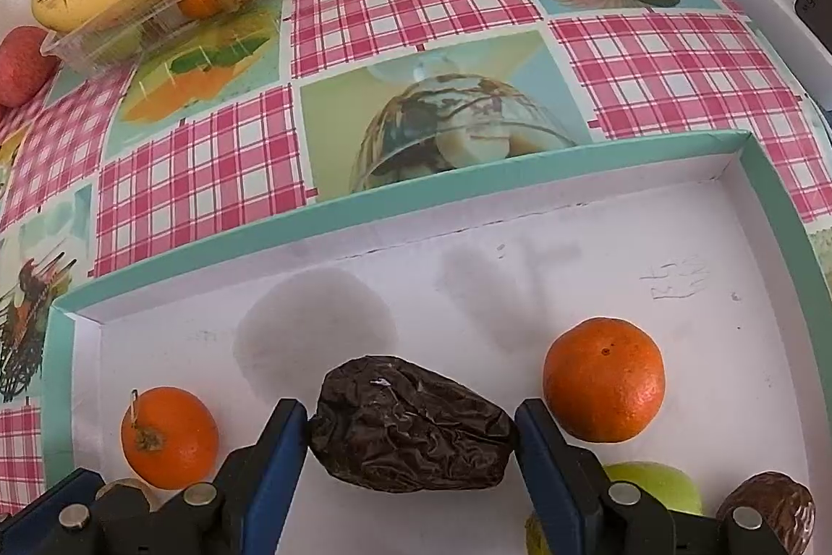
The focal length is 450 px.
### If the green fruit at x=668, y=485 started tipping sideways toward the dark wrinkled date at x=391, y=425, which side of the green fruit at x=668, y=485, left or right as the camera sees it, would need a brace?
left

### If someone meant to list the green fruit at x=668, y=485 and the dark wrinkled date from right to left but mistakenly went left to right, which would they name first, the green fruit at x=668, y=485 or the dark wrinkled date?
the dark wrinkled date

